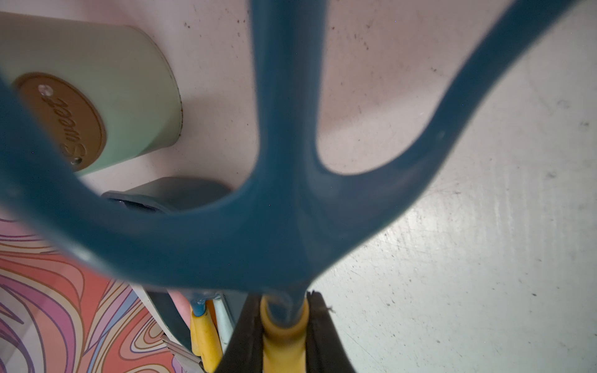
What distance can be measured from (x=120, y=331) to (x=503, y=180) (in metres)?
0.84

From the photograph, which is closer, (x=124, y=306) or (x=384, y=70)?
(x=384, y=70)

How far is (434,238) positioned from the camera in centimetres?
14.0

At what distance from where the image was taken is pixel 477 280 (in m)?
0.14

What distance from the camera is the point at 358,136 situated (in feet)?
0.44

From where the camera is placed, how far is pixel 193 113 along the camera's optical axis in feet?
0.63

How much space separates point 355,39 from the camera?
11.4cm

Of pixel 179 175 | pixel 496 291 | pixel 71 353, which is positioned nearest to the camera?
pixel 496 291

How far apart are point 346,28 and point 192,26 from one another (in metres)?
0.12

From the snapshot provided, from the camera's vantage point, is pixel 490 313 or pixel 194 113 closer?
pixel 490 313

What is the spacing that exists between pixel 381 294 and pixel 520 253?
96 millimetres

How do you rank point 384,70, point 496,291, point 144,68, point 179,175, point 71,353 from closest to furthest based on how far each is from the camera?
1. point 384,70
2. point 496,291
3. point 144,68
4. point 179,175
5. point 71,353

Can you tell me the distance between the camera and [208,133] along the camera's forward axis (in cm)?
19.4

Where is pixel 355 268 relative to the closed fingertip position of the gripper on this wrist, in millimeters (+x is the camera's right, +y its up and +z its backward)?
(57, -16, -87)

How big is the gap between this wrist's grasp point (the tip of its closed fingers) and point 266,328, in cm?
2.6

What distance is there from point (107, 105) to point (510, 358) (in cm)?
33.3

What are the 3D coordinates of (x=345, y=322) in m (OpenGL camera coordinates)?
(0.059, -0.132, -0.217)

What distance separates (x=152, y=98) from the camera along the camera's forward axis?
172 mm

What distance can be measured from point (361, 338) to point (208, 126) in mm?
250

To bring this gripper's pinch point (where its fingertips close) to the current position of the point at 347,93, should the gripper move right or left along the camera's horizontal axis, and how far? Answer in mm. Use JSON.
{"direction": "right", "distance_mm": 35}

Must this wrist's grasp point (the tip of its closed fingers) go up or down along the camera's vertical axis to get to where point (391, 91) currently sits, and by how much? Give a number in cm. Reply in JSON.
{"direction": "up", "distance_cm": 10.0}

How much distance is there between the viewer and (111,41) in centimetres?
15.5

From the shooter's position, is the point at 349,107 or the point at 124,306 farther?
the point at 124,306

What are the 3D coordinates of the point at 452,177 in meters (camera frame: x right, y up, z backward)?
(0.094, 0.005, -0.121)

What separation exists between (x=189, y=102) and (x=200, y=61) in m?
0.04

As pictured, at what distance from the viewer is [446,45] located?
0.325ft

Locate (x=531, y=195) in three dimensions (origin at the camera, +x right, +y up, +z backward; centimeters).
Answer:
(12.5, -0.5, -10.8)
